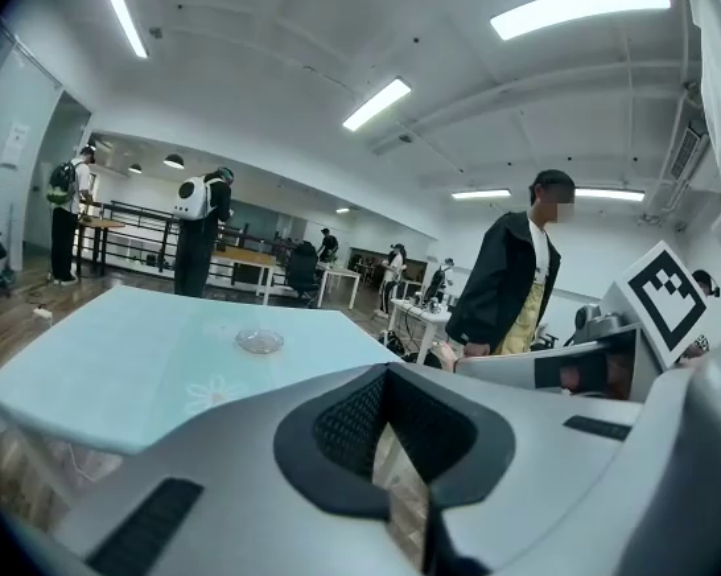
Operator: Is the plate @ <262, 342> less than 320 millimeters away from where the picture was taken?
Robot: No
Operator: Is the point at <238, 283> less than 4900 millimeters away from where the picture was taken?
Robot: Yes
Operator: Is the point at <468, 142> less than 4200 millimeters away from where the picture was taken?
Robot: Yes
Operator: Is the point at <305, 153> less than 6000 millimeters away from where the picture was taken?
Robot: Yes
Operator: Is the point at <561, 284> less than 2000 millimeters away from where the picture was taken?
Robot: No
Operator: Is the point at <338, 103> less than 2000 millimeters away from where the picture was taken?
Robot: No
